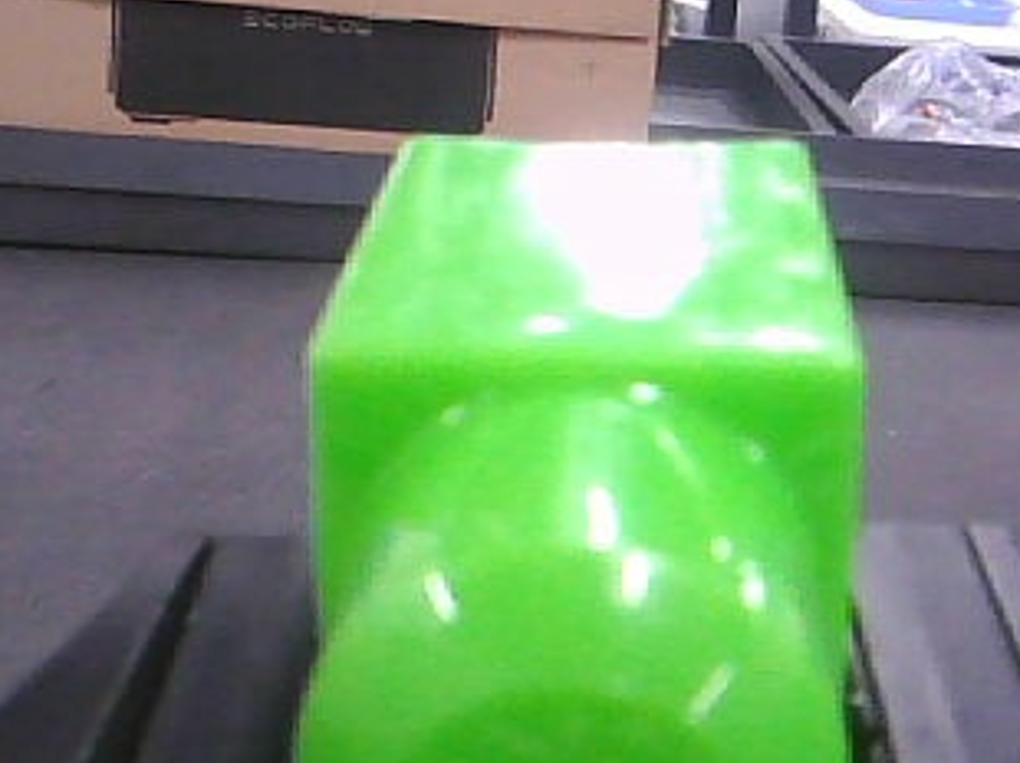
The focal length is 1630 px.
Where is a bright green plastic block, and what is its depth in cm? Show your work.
Location: (580, 412)
Endpoints: (313, 578), (849, 596)
Span in pixels = √((849 − 313)² + (596 − 578)²) = 536 px
True span ≈ 3.0 cm
Depth = focal length × true span ÷ span in pixels = 1630 × 3.0 ÷ 536 = 9.1 cm
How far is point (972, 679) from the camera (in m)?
0.095
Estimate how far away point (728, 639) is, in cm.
8.3
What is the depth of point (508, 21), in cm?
101.8
